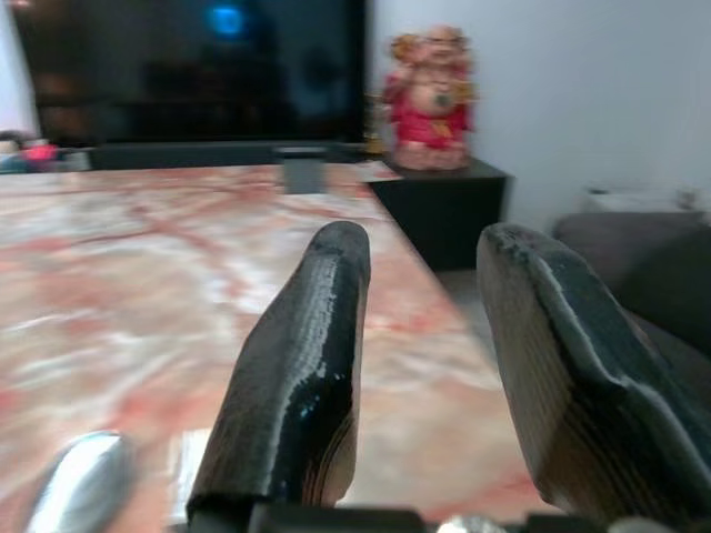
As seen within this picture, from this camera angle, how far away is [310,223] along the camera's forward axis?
0.57 m

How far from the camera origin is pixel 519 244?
0.261ft

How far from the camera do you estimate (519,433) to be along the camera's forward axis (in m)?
0.08

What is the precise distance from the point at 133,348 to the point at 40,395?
6.2 cm

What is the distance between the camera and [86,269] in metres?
0.45

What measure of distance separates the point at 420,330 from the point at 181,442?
0.604ft

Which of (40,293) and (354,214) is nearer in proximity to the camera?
(40,293)

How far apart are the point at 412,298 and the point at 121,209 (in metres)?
0.46

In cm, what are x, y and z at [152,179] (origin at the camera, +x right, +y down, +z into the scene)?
(-37.7, -14.9, 83.6)

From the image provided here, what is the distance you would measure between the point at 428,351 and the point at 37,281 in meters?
0.37

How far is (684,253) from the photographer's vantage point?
80.4 cm

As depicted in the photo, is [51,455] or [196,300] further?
[196,300]

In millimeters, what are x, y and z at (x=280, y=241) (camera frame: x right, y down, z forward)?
(-86, -21, 516)

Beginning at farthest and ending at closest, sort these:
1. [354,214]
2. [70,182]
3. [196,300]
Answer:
[70,182] > [354,214] > [196,300]

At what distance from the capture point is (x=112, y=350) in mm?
328

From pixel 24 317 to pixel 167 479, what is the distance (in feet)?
0.77

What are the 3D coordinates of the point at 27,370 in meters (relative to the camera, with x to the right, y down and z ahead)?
(-0.224, 0.076, 0.307)

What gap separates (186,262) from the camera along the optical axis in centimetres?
46.4

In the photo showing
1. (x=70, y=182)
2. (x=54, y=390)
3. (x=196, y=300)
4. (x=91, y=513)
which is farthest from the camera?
(x=70, y=182)

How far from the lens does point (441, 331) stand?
1.144 feet

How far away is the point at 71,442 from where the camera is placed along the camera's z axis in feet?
0.82

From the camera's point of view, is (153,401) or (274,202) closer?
(153,401)

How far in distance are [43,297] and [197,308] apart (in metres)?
0.14
